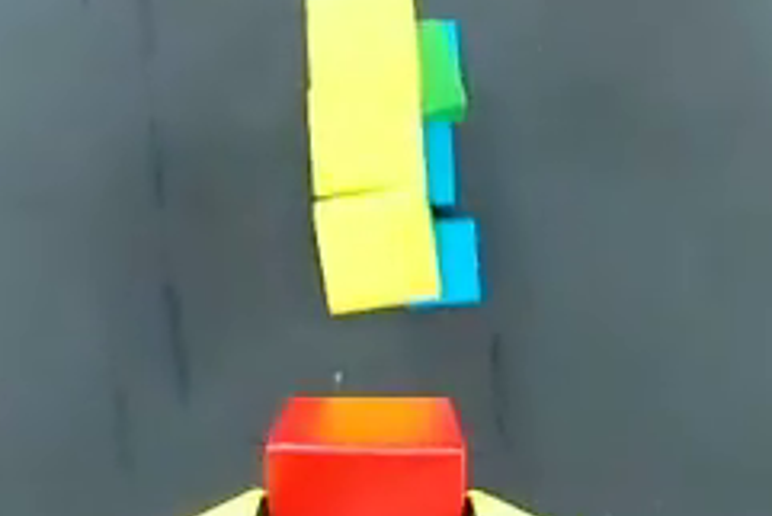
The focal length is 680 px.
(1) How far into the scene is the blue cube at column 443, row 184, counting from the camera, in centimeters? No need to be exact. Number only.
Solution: 24
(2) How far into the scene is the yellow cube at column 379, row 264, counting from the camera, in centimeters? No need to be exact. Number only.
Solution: 18
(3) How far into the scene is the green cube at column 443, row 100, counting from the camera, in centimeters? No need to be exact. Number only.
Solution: 21
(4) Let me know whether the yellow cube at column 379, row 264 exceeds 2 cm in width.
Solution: Yes
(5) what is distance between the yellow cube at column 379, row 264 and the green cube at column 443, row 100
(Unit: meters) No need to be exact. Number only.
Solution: 0.06
